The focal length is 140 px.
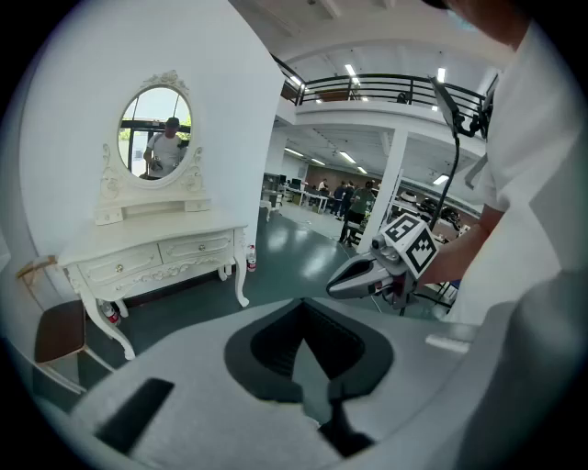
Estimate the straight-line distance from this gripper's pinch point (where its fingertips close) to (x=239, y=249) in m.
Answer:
0.87

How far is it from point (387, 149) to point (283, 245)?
11.409 ft

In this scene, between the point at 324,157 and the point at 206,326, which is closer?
the point at 206,326

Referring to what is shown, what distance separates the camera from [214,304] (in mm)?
1085

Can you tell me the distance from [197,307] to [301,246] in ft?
5.91

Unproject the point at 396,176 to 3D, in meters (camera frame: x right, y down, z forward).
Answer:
(1.452, -0.847, 1.691)

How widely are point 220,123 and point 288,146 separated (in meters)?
4.31

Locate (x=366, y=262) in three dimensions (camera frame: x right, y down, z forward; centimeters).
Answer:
(12.2, 5.1, 22.8)

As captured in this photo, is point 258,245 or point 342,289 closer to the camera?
point 342,289

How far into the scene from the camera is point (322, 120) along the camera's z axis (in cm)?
266.8

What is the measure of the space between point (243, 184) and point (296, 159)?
4.77 meters

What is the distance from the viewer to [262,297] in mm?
1273

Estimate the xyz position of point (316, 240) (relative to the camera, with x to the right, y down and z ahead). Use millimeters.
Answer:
(396, 118, 2818)

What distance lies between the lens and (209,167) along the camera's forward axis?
948mm

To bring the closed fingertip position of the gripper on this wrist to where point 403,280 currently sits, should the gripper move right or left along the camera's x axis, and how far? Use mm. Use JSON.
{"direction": "right", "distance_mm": 155}

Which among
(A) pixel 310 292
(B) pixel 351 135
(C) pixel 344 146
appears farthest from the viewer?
(C) pixel 344 146

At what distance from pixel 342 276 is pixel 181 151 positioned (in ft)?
4.15

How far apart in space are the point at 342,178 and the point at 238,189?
5.28m

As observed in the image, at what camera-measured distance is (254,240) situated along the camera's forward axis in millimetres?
1597

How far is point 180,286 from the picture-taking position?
110.3cm

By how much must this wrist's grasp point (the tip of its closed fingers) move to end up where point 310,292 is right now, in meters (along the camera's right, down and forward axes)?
(0.148, 0.608, 1.389)

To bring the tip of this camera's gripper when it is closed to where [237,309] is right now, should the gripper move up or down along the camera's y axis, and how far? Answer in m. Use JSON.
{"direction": "down", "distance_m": 0.630}

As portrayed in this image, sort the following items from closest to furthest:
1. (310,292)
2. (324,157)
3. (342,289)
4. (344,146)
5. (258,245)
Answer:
(342,289), (310,292), (258,245), (344,146), (324,157)

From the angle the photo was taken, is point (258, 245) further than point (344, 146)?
No

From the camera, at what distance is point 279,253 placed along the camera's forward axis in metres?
2.09

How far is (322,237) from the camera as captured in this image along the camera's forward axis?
9.817 ft

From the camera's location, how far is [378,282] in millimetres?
188
